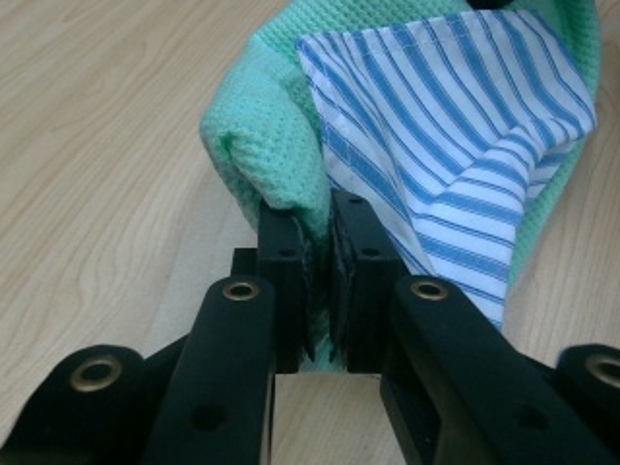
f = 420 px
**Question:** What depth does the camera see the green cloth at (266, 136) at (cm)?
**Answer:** The camera is 9 centimetres from the green cloth at (266, 136).

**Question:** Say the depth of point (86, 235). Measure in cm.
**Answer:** It's 18 centimetres away.

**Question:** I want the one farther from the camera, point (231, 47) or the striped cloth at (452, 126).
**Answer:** Point (231, 47), it's more distant.

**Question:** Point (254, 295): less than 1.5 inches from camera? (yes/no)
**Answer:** No.

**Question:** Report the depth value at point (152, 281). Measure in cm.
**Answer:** Roughly 17 centimetres.

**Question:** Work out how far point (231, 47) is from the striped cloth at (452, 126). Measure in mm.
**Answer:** The distance is about 151 millimetres.

